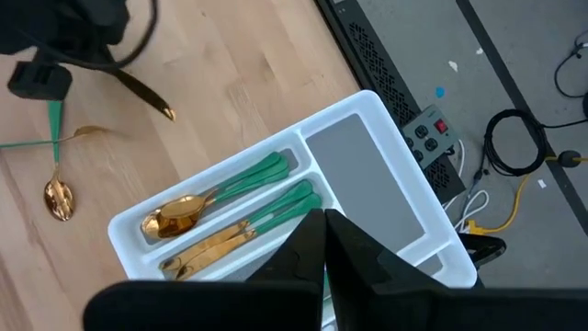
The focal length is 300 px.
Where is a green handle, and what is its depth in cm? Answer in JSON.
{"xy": [300, 189], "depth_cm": 41.5}
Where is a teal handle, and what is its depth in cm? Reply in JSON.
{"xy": [274, 174], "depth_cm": 41.5}
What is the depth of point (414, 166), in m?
0.410
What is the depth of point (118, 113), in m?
0.410
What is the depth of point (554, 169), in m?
1.500
